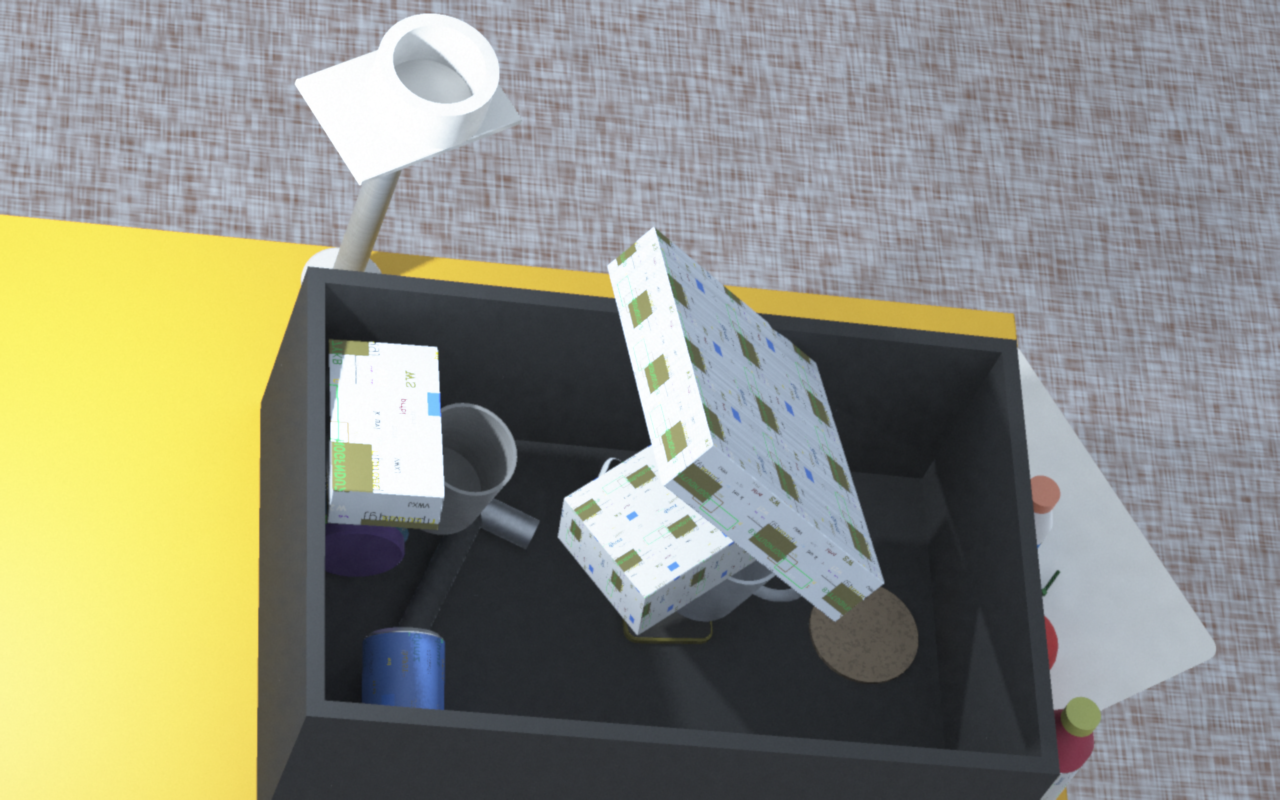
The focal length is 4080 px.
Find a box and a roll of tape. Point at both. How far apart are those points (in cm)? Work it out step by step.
Box: pixel (383, 435), depth ≈ 320.7 cm
Roll of tape: pixel (443, 49), depth ≈ 329.7 cm
Offset in the image plane ≈ 31.4 cm
Depth offset = 329.7 - 320.7 = 9.0 cm
Total distance = sqrt(offset in the image plane^2 + depth offset^2) = sqrt(31.4^2 + 9.0^2) = 32.7 cm
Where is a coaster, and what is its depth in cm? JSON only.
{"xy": [867, 639], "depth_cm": 347.2}
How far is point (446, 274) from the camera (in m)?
3.561
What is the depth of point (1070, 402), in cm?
460.8
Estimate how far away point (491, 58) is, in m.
3.268
